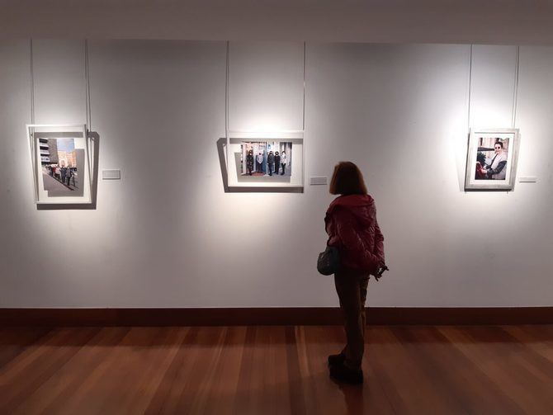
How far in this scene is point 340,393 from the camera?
2986mm

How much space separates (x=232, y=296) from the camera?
14.0 ft

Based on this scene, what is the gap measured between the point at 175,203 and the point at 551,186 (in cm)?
478

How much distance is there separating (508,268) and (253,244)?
3.30 metres

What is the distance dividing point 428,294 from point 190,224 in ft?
10.4

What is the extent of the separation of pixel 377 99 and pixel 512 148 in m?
1.77

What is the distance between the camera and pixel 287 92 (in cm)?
411

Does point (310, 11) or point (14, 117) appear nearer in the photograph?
point (310, 11)

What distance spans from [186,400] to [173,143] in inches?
110

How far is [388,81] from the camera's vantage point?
13.5 ft

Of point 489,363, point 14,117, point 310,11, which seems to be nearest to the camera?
point 310,11

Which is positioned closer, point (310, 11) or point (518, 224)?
point (310, 11)

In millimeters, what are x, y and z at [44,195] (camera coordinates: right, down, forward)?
(-2872, -153, 4141)

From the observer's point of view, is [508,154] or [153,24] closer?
[153,24]

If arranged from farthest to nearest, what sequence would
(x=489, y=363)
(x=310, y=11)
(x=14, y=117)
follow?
(x=14, y=117) → (x=489, y=363) → (x=310, y=11)

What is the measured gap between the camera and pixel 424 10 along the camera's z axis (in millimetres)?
2846

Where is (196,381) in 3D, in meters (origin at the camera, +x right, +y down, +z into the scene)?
(-0.75, 1.64, 3.15)

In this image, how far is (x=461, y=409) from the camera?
9.16 feet

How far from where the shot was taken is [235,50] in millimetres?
4062

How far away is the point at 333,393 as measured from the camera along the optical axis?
9.74 feet

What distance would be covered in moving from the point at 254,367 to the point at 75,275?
2.60 metres

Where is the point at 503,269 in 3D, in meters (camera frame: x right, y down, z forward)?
(2.93, 0.80, 4.32)

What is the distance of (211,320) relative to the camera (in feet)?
14.0
